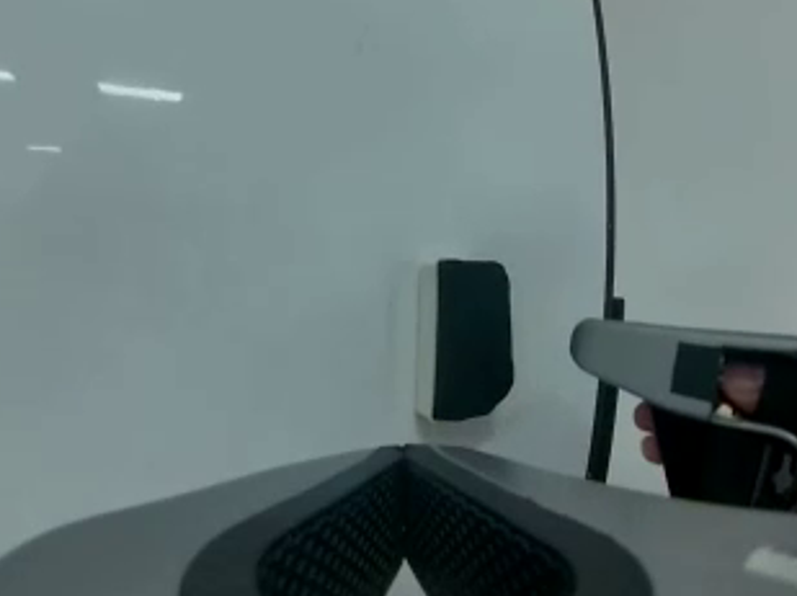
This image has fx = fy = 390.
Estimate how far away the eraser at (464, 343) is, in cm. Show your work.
Actual size: about 10.9 cm
Opposite edges: (464, 261), (464, 421)
Apparent size = 421 - 261 = 160 px
Depth = focal length * actual size / apparent size = 390 * 10.9 / 160 = 26.6 cm
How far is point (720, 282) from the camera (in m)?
0.827
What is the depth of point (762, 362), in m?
0.106
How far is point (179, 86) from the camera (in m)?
0.179
